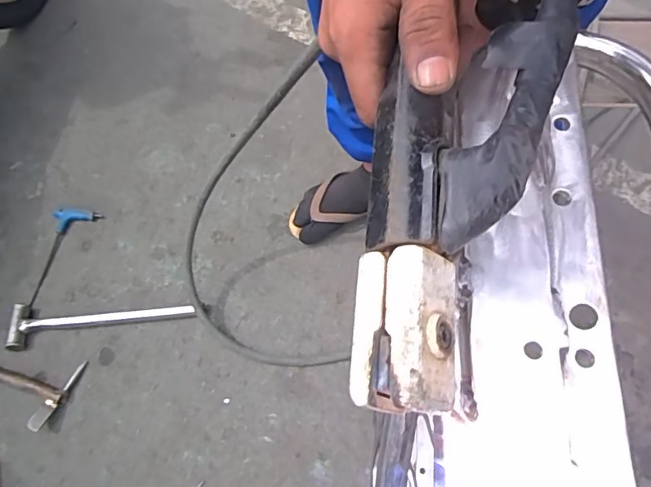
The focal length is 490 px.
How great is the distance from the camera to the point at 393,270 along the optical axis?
0.187 metres

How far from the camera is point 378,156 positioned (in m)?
0.216

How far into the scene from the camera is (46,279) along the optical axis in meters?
0.845

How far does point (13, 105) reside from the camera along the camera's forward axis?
3.489 ft

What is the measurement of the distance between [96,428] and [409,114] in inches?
27.65

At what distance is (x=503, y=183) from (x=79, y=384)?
0.764 meters

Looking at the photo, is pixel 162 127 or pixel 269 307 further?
pixel 162 127

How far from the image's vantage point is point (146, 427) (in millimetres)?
711

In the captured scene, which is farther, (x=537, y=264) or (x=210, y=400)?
(x=210, y=400)

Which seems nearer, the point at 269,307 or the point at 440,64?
the point at 440,64

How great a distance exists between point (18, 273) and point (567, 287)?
2.956 feet

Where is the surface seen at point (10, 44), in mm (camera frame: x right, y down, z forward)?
(-761, -480, 1170)

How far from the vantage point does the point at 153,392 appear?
29.00 inches

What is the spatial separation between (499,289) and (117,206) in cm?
84.0

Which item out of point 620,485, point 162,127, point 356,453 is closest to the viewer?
point 620,485

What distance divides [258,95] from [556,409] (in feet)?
3.200

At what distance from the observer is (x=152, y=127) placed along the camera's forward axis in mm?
1028

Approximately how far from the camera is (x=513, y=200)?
18.0 centimetres

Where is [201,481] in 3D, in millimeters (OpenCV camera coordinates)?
(-174, 334, 671)

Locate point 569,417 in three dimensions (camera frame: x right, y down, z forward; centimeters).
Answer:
(10.6, 7.6, 21.3)

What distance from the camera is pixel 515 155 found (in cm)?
17.7

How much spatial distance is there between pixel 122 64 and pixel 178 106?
203 mm

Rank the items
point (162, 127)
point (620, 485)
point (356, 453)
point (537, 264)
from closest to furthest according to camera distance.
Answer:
1. point (620, 485)
2. point (537, 264)
3. point (356, 453)
4. point (162, 127)
